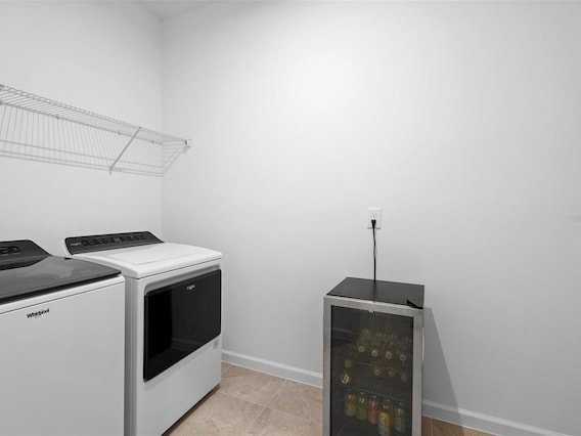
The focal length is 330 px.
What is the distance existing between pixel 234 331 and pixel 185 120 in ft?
5.36

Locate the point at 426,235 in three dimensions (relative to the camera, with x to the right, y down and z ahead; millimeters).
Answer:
(750, 99, 1865)

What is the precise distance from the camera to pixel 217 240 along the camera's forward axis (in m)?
2.43

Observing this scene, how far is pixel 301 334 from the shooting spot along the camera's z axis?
7.14ft

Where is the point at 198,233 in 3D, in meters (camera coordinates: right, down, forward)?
(-0.70, 0.12, 2.49)

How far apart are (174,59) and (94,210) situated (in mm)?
1330

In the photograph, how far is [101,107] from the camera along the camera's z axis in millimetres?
2095

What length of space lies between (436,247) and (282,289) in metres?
0.99

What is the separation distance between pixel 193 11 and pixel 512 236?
102 inches

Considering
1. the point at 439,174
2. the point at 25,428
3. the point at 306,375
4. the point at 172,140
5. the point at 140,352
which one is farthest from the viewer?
the point at 172,140

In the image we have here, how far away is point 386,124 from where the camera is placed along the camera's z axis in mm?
1927

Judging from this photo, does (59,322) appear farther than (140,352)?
No

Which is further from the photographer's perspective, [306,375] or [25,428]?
[306,375]

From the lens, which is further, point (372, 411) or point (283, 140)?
point (283, 140)

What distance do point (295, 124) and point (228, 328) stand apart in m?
1.53

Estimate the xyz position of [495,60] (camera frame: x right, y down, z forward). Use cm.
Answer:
(103, -79, 171)

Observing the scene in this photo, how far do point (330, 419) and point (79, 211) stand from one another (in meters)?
1.82

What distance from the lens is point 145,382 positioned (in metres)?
1.52

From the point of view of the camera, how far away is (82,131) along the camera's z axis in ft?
6.56

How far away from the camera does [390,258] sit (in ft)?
6.35

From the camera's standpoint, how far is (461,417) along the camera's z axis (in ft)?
5.97

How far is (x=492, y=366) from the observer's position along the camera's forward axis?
5.77ft

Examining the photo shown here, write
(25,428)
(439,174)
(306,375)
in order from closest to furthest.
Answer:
(25,428) < (439,174) < (306,375)
